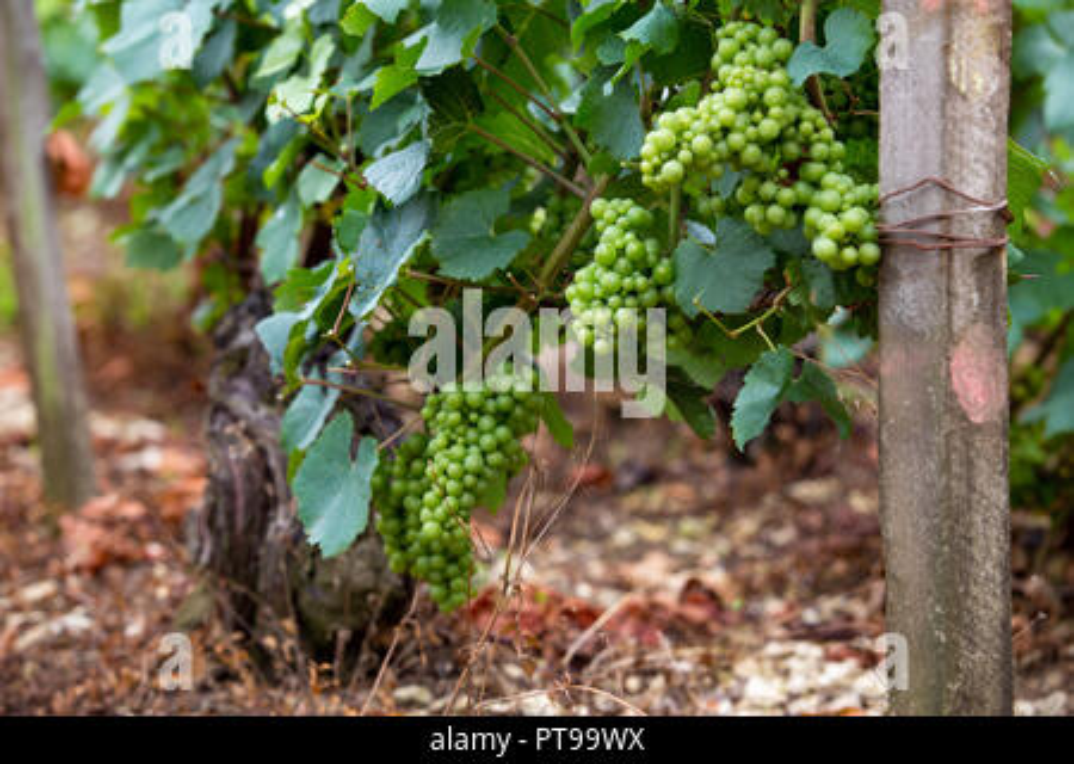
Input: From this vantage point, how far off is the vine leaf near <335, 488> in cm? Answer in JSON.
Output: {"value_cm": 96.8}
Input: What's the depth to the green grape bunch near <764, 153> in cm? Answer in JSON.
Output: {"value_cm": 81.5}
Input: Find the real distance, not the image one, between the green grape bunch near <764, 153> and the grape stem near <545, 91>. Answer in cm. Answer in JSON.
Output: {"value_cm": 17.5}
